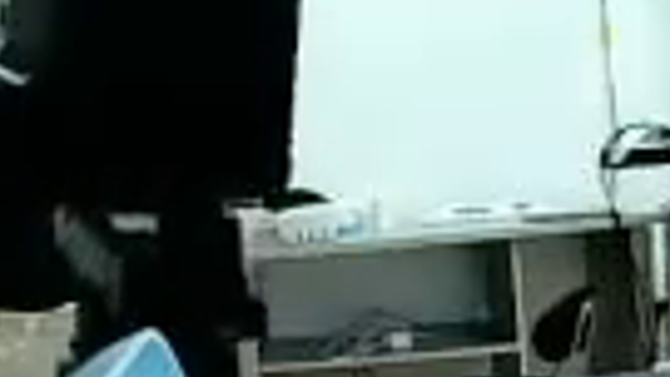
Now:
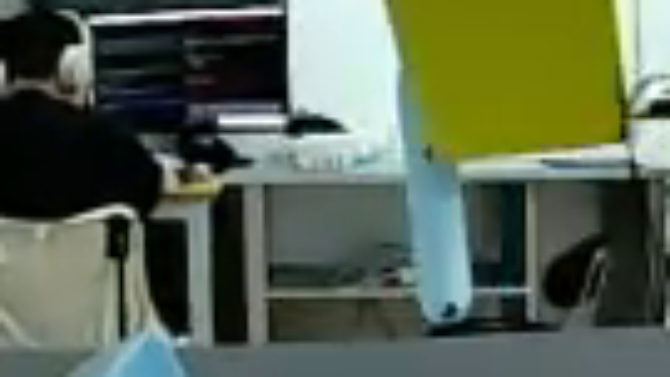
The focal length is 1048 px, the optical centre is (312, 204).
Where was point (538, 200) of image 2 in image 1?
[523, 258]
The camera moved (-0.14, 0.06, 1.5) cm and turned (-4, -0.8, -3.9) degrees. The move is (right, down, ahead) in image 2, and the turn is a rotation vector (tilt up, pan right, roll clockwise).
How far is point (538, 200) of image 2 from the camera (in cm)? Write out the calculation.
Same point in image 1: (523, 258)
Lens distortion: small
Corrected for the turn = (523, 258) rotated by (4, 0.8, 3.9) degrees = (536, 200)
Disparity in x = 536 - 538 = -2 px, too small to triangulate
Depth ≈ 257.1 cm
